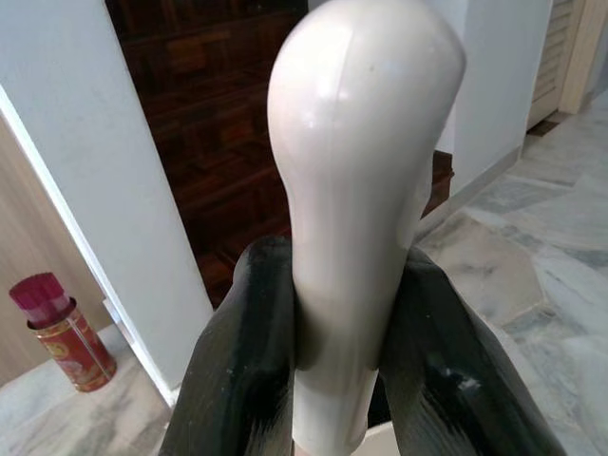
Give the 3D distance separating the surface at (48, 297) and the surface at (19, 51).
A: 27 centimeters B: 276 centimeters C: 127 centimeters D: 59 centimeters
D
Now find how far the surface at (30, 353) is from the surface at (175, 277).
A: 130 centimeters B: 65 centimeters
B
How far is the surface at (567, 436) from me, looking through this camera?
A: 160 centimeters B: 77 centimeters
B
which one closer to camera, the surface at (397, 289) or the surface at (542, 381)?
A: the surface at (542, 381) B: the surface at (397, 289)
B
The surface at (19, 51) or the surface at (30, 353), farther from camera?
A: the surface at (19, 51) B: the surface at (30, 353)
B
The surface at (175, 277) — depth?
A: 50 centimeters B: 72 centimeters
B
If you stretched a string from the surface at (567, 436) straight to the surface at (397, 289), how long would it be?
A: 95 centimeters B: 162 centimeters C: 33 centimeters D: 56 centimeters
A
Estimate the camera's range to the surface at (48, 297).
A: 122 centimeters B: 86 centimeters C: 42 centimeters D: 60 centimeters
B
